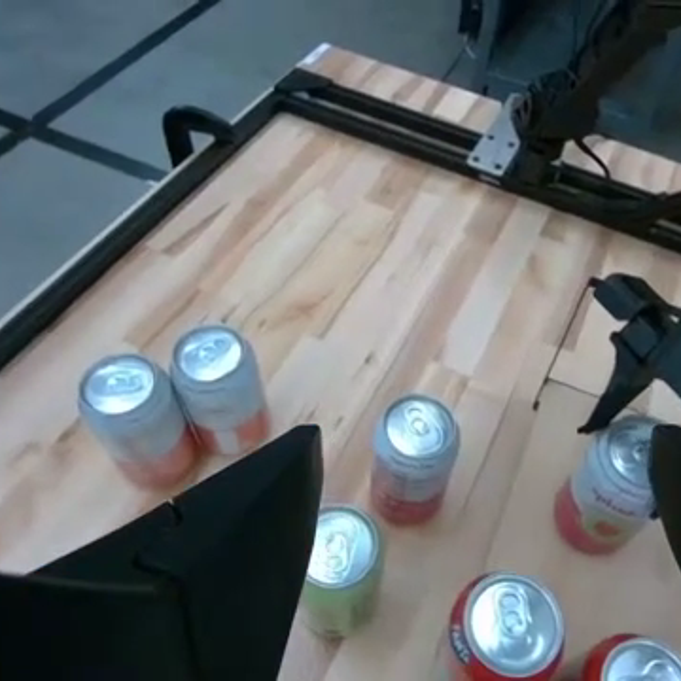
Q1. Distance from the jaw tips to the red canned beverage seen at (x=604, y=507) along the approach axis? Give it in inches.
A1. 10.5 inches or so.

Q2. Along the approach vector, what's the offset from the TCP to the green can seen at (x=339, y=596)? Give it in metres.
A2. 0.207 metres forward.

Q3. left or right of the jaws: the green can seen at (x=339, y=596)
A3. From what I can see, left.

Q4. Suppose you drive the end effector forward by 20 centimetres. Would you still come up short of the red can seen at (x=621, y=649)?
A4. No

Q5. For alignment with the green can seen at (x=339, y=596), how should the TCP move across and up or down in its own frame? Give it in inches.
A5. Shift 2.7 inches left and 8.6 inches down.

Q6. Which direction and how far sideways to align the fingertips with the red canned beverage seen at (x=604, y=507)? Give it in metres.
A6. Something like 0.110 metres right.

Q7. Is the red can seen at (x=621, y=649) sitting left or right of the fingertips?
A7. Right, I think.

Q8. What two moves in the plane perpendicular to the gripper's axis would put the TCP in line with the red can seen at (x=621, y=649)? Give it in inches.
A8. Go 3.6 inches right and 8.2 inches down.

